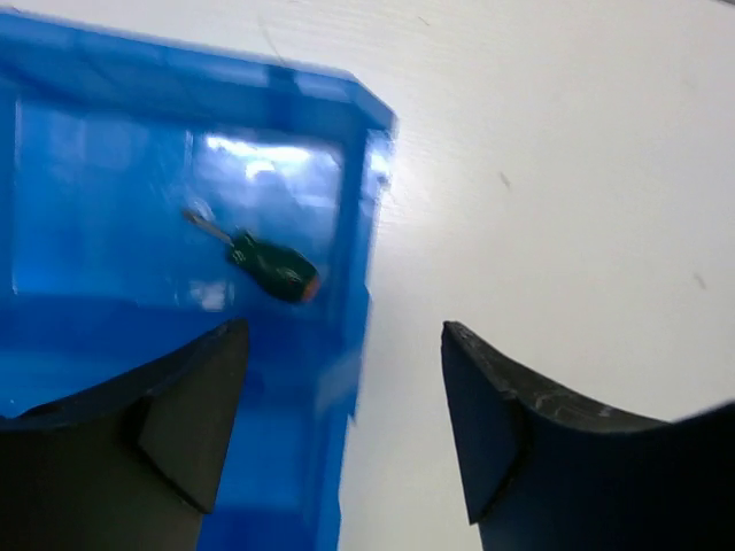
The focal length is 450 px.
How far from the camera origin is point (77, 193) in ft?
0.928

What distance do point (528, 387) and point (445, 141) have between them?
26.5 centimetres

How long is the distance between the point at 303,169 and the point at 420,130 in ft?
0.289

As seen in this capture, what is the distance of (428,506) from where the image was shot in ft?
1.214

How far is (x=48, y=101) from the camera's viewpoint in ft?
0.887

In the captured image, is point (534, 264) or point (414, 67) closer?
point (414, 67)

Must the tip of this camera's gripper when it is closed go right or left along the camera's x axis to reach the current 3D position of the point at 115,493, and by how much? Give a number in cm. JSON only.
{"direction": "left", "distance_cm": 3.3}

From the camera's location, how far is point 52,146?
27.6 cm

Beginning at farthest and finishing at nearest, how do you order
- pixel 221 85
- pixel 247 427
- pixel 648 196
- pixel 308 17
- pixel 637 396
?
pixel 637 396 > pixel 648 196 > pixel 247 427 > pixel 308 17 > pixel 221 85

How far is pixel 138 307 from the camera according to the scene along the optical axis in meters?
0.299

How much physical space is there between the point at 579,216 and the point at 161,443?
0.348 metres

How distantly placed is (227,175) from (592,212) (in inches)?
10.87

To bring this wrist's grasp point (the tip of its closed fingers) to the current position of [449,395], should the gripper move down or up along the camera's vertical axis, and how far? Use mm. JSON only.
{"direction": "down", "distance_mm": 18}

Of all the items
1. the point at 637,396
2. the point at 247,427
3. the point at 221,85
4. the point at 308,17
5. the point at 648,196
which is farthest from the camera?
the point at 637,396

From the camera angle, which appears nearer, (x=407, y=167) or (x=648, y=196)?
(x=407, y=167)

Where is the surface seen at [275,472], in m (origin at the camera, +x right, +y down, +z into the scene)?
(-0.063, 0.146, 0.340)

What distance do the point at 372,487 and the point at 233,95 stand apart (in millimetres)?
299

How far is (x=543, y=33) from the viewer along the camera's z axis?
32.3 centimetres

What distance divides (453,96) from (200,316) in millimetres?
234

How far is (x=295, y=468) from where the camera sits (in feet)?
1.121

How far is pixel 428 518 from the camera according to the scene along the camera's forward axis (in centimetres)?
37.2

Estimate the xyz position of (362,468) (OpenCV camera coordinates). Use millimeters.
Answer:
(3, 149, 353)

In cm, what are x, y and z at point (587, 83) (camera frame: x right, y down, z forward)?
(17.2, -14.8, 33.5)

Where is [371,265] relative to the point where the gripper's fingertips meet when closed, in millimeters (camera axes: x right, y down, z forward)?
(15, -27, 178)

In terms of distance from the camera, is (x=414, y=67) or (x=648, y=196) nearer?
(x=414, y=67)

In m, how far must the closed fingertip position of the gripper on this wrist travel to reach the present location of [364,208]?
0.129

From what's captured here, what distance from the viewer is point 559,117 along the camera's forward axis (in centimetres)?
33.5
